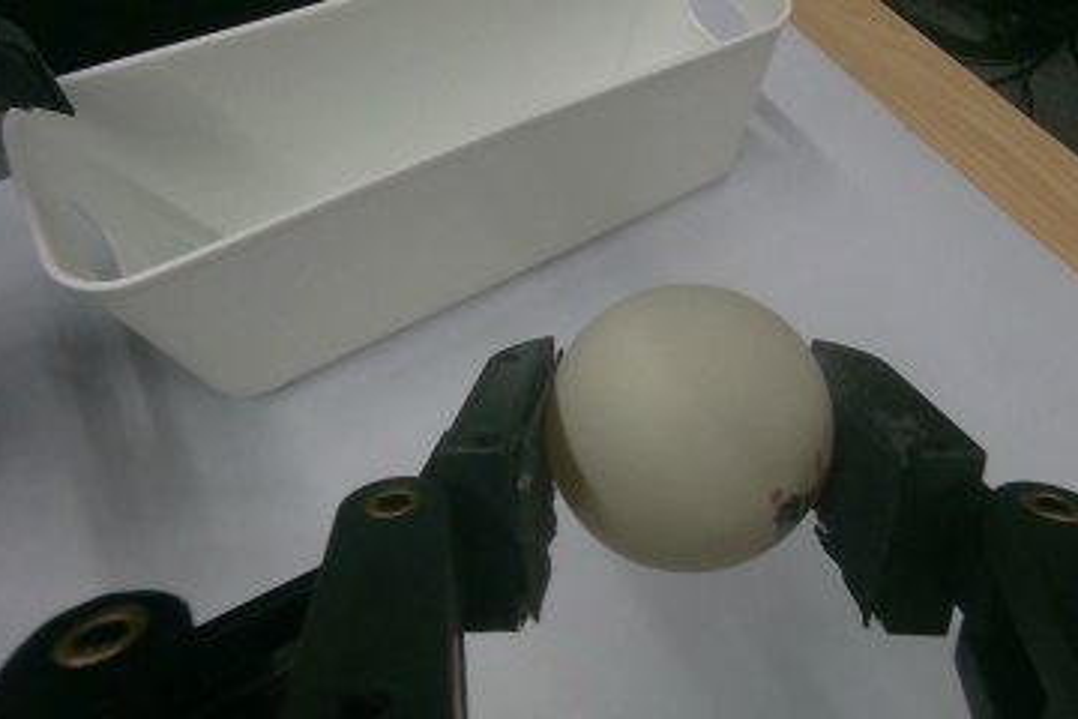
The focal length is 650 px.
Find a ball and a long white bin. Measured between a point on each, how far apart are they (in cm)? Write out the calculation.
Ball: at (690, 408), depth ≈ 7.0 cm
Long white bin: at (309, 172), depth ≈ 30.0 cm
Gap in the image plane ≈ 17.6 cm
Depth gap = 30.0 - 7.0 = 23.0 cm
Distance = √(gap in the image plane² + depth gap²) = √(17.6² + 23.0²) = 29.0 cm
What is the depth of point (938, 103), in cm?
41.2
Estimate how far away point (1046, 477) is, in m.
0.273
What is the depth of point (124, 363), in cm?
27.8
